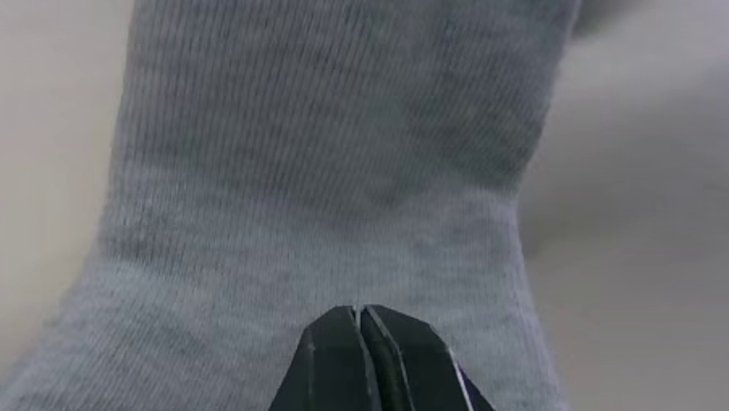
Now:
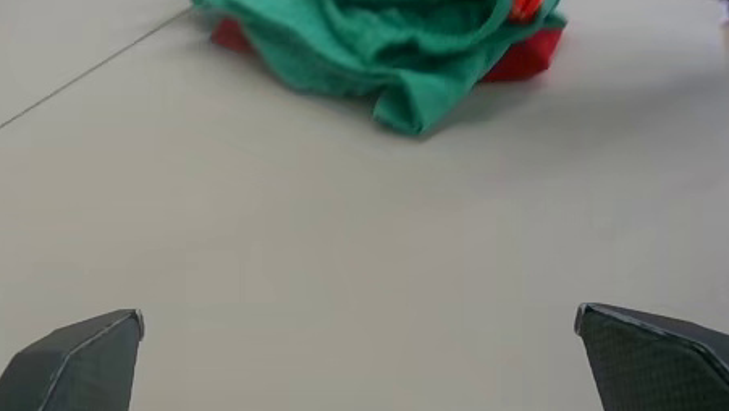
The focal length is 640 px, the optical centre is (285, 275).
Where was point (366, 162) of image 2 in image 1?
hidden
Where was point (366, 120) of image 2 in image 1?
hidden
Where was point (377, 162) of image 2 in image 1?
hidden
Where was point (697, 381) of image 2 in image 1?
on the gripper
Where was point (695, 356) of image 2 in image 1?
on the gripper
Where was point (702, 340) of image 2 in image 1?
on the gripper
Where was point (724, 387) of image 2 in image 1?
on the gripper
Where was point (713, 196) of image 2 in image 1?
out of view
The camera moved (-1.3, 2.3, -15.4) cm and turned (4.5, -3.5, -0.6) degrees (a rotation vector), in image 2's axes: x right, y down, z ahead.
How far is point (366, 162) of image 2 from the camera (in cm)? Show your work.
In image 1: hidden, so can't triangulate
Estimated depth ≈ 33.7 cm
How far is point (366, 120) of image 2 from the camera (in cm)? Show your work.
In image 1: hidden, so can't triangulate
Estimated depth ≈ 37.2 cm
